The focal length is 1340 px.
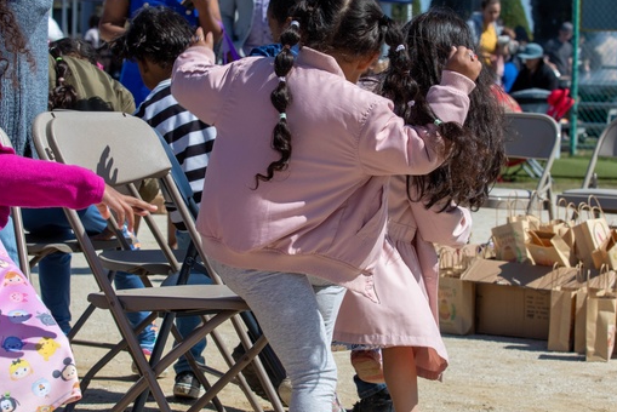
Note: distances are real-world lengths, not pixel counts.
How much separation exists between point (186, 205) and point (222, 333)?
1902mm

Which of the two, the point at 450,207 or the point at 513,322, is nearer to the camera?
the point at 450,207

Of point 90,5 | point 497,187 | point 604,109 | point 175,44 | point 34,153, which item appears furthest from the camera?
point 90,5

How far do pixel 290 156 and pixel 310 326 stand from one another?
432 millimetres

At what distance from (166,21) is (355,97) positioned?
72.9 inches

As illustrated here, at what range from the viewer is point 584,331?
5.64 metres

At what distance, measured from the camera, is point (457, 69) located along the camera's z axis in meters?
3.82

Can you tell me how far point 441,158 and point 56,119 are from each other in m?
1.14

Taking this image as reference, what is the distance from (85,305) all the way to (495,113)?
10.1ft

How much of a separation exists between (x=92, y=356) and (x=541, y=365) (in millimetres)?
1816

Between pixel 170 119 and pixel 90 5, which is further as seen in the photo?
pixel 90 5

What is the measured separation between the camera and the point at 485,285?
6.19 m

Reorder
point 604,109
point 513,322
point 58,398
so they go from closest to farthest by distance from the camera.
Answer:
point 58,398 → point 513,322 → point 604,109

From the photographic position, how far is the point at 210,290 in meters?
3.61

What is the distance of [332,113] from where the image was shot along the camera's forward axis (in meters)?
3.35

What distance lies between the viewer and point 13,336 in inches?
118

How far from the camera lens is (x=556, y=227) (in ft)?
19.8

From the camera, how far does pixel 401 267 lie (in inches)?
158

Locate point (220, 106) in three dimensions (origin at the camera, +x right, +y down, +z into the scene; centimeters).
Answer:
(-23, -26, 346)

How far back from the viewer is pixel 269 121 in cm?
337

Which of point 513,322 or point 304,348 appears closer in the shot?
point 304,348

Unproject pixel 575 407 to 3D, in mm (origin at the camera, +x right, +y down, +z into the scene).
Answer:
(939, 710, 4753)

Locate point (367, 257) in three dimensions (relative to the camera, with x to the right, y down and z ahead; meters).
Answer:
(0.15, 0.13, 3.44)
